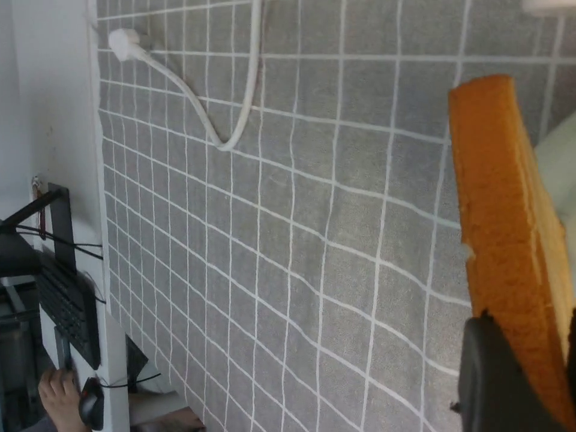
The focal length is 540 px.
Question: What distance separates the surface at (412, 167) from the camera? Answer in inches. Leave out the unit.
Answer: 11.8

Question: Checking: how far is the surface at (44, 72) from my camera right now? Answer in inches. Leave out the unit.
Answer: 46.0

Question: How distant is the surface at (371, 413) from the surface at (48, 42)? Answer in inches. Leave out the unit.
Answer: 39.7

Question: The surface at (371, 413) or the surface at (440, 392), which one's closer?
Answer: surface at (440, 392)

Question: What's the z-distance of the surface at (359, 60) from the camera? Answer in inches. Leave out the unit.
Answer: 13.0

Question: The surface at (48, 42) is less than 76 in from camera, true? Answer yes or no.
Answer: yes

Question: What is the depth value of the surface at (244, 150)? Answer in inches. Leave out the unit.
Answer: 18.2

